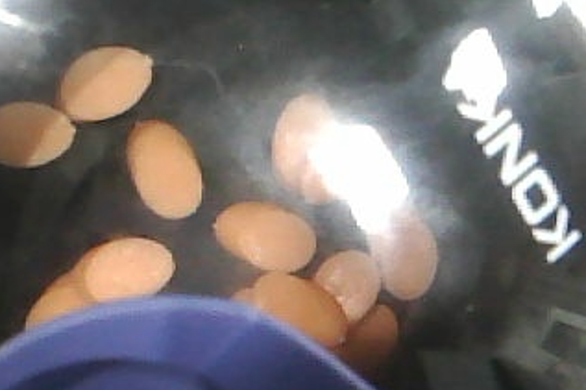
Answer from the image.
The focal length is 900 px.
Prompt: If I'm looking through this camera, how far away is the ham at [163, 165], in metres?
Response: 0.233 m.

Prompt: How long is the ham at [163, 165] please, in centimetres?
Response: Looks like 2.7 cm.

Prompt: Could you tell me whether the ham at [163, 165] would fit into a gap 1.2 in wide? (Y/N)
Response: Y

